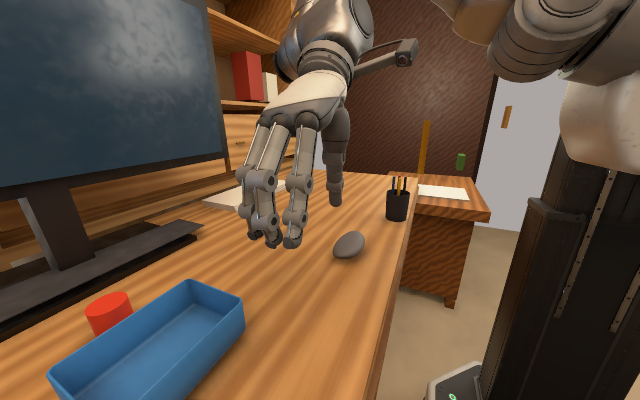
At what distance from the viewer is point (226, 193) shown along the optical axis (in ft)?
3.364

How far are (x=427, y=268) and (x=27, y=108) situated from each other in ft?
5.387

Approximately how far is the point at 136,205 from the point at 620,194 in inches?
53.20

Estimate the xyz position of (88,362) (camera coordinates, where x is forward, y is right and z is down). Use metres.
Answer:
(0.292, -0.295, 0.207)

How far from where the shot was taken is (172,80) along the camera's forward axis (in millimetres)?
628

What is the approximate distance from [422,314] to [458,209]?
66.4 cm

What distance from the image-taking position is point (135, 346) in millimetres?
341

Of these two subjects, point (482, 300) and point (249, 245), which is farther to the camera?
point (482, 300)

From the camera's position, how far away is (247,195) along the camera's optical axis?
186 millimetres

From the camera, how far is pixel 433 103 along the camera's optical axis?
6.330ft

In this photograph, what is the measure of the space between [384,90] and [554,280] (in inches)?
75.94

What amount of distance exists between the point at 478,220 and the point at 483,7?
1071mm

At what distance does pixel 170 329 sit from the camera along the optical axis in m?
0.374

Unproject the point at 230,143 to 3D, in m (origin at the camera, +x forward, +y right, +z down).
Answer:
(1.187, -0.463, -0.292)

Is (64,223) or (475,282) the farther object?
(475,282)

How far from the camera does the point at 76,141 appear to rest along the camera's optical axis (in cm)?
47.3

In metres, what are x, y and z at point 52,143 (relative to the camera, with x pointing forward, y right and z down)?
(0.443, -0.517, -0.109)

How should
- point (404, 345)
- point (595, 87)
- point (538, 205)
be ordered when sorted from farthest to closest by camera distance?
point (404, 345) > point (538, 205) > point (595, 87)

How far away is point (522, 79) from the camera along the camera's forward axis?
1.151 feet

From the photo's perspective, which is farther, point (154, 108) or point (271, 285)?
point (154, 108)

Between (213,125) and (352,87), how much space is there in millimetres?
1746

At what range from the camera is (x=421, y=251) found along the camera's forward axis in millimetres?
1380

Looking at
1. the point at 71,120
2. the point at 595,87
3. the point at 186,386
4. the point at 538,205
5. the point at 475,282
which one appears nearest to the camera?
the point at 186,386
